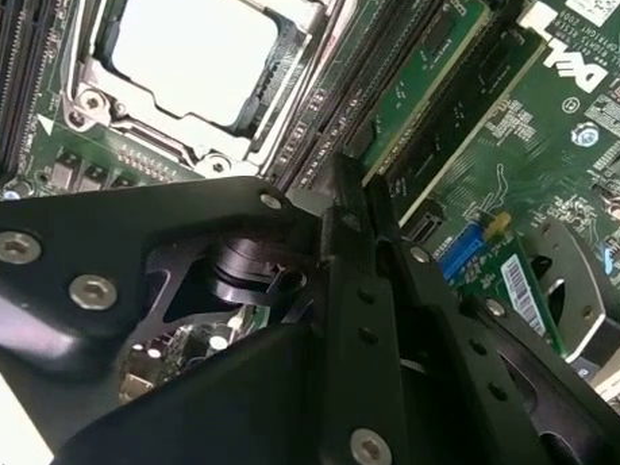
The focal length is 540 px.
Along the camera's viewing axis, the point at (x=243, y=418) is 7.1 cm out.
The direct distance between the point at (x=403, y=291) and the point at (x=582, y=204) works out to 10.3 cm.
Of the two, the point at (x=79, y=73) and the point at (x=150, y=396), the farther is the point at (x=79, y=73).
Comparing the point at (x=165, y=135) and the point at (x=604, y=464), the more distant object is the point at (x=165, y=135).
